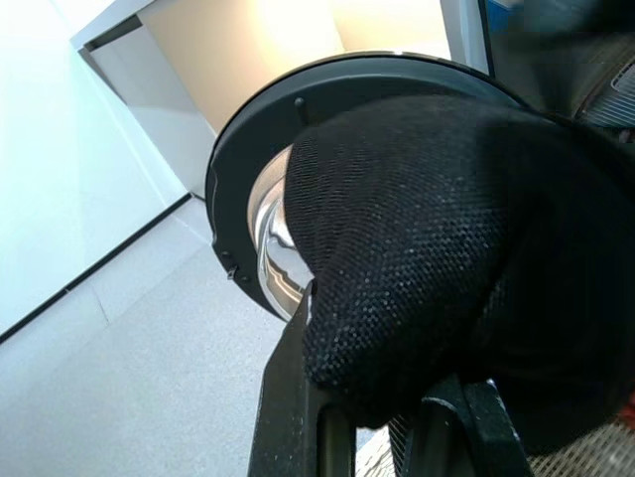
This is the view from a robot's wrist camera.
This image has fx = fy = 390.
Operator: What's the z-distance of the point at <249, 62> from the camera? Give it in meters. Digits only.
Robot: 0.937
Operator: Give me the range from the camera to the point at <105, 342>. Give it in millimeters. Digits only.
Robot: 1292
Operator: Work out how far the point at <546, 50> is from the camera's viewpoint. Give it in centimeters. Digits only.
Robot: 32.8
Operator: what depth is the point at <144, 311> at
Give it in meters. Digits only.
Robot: 1.332
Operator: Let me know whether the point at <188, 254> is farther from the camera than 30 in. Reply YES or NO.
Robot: YES.
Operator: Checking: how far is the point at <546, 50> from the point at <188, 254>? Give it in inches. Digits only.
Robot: 53.5
